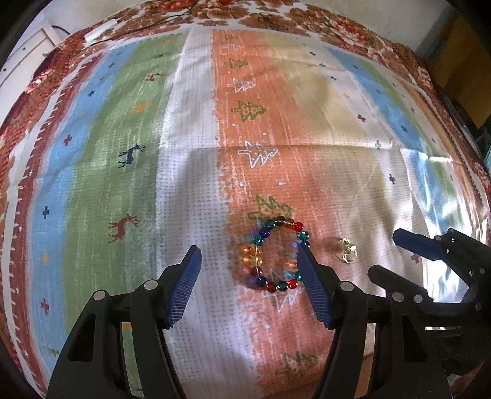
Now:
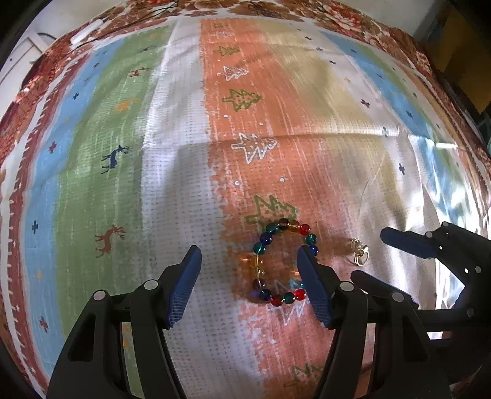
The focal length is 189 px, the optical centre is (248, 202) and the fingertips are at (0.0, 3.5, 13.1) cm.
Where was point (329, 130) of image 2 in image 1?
[325, 142]
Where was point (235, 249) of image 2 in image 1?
[237, 240]
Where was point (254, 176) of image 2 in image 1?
[257, 178]
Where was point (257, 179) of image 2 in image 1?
[259, 181]
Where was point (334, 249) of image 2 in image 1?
[324, 246]
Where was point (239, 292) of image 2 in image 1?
[238, 278]
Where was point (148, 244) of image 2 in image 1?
[160, 232]
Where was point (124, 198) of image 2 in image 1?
[139, 190]
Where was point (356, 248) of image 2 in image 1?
[345, 246]
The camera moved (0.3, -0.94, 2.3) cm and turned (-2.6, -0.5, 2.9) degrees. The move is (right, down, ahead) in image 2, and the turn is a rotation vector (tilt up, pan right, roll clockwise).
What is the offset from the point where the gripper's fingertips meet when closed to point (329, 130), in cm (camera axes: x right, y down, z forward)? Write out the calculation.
Same point in image 1: (325, 142)
Lens distortion: too large to triangulate
Depth by eye ~ 18.6 cm
Right of the camera ~ 9.0 cm
Down from the camera ~ -8.0 cm
From the fingertips = (right, down, depth) - fingertips = (9.0, -8.0, 18.6) - (0.0, 3.5, 13.1) = (9.0, -11.5, 5.5) cm
Between the fingers? no
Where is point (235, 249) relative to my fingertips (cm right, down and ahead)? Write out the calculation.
Same point in image 1: (237, 240)
Lens distortion: small
Corrected for the turn = (237, 240) rotated by (2.6, 0.5, -2.9) degrees = (240, 232)
Disparity in y = 232 - 249 = -17 px
Pixels from centre = 232 - 202 = 30 px
Depth = (focal length * move down - pixels from centre * move ahead) / disparity = (189 * (-0.94) - 30 * 2.3) / (-17) = (-177.66 - 69) / (-17) = -246.66 / (-17) = 14.5 cm
Right of the camera = (x - centre x) * depth / focal length = (235 - 248) * 14.5 / 189 = -1.0 cm
Down from the camera = (y - centre y) * depth / focal length = (249 - 202) * 14.5 / 189 = 3.6 cm
From the fingertips = (right, down, depth) - fingertips = (-1.0, 3.6, 14.5) - (0.0, 3.5, 13.1) = (-1.0, 0.1, 1.4) cm
Between the fingers? maybe
